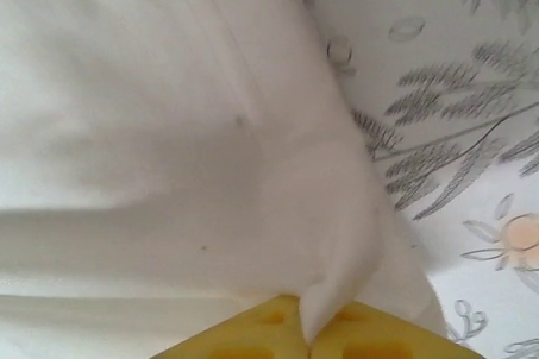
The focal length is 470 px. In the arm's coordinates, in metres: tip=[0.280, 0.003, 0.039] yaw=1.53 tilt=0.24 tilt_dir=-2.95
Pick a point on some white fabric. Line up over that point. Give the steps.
White fabric: at (144, 164)
Where the gripper would land: (311, 262)
Gap right in the image ~ -0.043 m
Gap up in the image ~ 0.024 m
Image right, in the arm's axes = (cos(yaw), sin(yaw)) = (cos(1.53), sin(1.53)) = (0.041, 0.999)
Image up, in the arm's axes = (-sin(yaw), cos(yaw)) = (-0.999, 0.041)
Move = gap right * image right + gap up * image up = -0.043 * (0.041, 0.999) + 0.024 * (-0.999, 0.041) = (-0.026, -0.042) m
Target = tip + move = (0.280, 0.003) + (-0.026, -0.042) = (0.254, -0.039) m
Distance to move = sqrt((-0.026)**2 + (-0.042)**2) = 0.049 m
Lined up already (within 0.02 m)? 0.049 >= 0.02, so no
